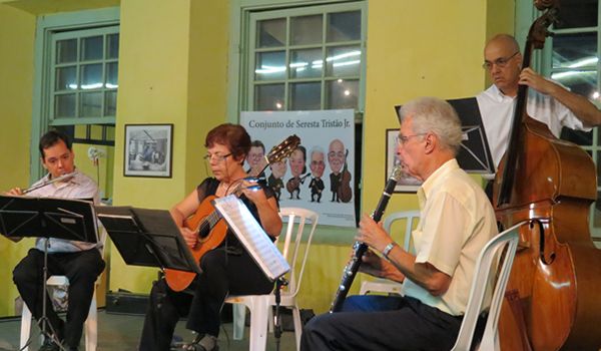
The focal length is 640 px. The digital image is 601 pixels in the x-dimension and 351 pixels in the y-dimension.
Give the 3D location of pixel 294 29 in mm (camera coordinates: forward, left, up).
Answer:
(4613, 39, 1045)

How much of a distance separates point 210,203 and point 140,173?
1.82 metres

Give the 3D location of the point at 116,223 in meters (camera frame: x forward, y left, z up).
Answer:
(2.67, 0.76, -0.20)

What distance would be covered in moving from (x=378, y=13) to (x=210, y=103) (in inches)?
55.5

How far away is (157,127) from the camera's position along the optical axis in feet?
15.0

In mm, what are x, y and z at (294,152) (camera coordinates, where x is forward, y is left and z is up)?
(4477, 38, 157)

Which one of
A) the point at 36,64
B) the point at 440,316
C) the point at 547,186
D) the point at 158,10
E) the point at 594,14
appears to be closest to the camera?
the point at 440,316

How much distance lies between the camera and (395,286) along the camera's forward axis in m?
3.28

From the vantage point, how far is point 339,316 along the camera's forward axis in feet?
6.42

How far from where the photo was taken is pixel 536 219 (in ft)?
7.38

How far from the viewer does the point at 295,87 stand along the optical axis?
4602 millimetres

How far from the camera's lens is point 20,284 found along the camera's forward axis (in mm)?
3268

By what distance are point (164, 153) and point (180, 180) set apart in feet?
0.73

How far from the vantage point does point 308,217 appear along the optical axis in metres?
3.51

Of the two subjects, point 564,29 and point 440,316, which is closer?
point 440,316

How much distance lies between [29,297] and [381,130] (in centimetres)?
220

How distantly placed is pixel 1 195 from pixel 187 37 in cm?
196

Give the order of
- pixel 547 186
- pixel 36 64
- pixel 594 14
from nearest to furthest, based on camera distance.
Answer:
pixel 547 186, pixel 594 14, pixel 36 64

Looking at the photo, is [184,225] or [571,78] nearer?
[184,225]

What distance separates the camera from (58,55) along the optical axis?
5559 millimetres

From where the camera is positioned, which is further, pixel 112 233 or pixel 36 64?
pixel 36 64

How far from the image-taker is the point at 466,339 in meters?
1.85

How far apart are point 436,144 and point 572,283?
63 cm
